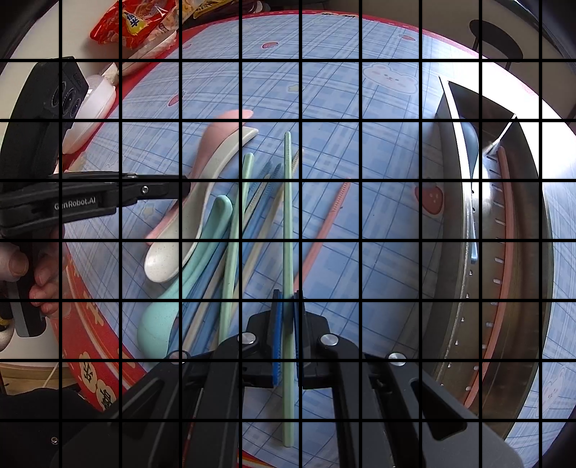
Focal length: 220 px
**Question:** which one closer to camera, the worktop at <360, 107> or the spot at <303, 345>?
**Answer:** The spot at <303, 345>

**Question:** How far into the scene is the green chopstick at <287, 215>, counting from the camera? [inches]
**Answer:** 5.6 inches

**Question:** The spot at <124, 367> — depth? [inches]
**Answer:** 5.7 inches

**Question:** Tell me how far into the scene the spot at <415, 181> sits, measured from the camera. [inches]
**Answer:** 5.5 inches

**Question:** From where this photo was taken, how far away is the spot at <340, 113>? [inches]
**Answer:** 6.7 inches

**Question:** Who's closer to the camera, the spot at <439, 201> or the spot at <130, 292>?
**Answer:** The spot at <439, 201>

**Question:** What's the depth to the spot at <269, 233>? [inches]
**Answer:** 5.9 inches

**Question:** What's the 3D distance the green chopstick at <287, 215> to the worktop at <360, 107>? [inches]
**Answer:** 5.0 inches

